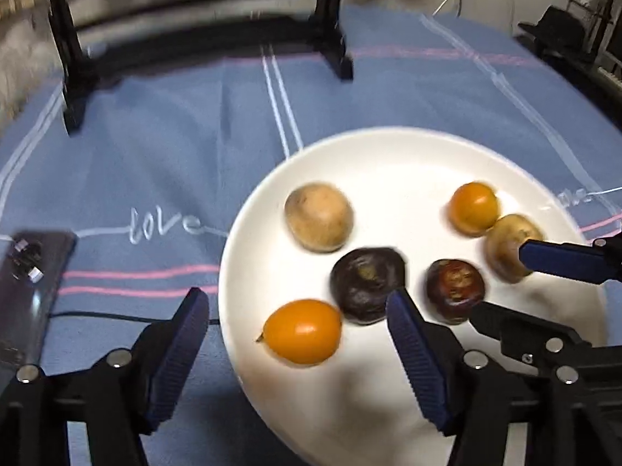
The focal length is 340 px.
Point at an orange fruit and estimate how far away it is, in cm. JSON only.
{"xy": [303, 332], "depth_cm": 15.1}
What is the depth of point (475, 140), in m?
0.306
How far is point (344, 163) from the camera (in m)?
0.247
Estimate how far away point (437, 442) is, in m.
0.133
